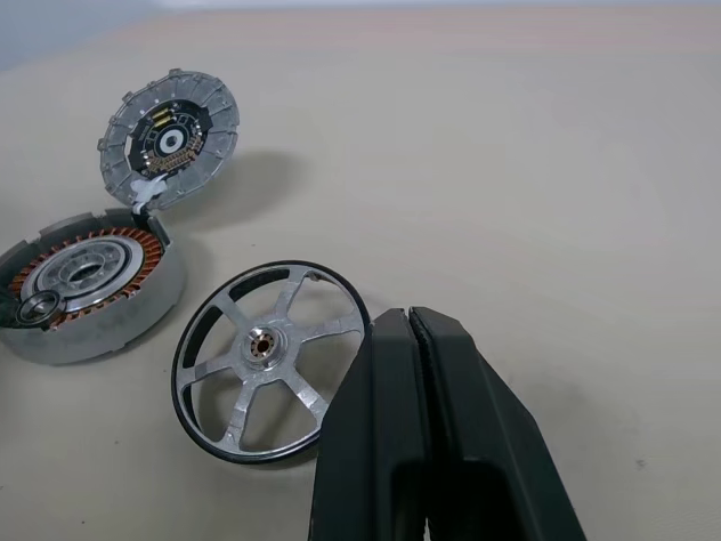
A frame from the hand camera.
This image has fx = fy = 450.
Depth check: which is nearer the camera, pixel <35, 250> or pixel <429, 373>?
Answer: pixel <429, 373>
Hey, which is nearer the camera, pixel <508, 404> or pixel <150, 354>?
Answer: pixel <508, 404>
Quick one: depth of pixel <451, 387>? In cm, please. Leave out the unit.
Answer: 6.6
Roughly how far is pixel <35, 250> from pixel <116, 301> in the actual scene? In cm, please. Leave out the unit.
Answer: 7.7
What's the spatial distance between pixel <429, 373> and pixel <150, 354>? In cm, please. Leave out the unit.
Answer: 17.6
How far into the scene is pixel <403, 397>, counting from the camera? In cm, please. Leave out the unit.
Answer: 6.5
What is the depth value of pixel <116, 301>? In cm, please. Leave out the unit.
Answer: 20.1
Judging from the image, how far is pixel <508, 404> from pixel <403, 397>? In cm, please. Leave out the unit.
Answer: 1.6
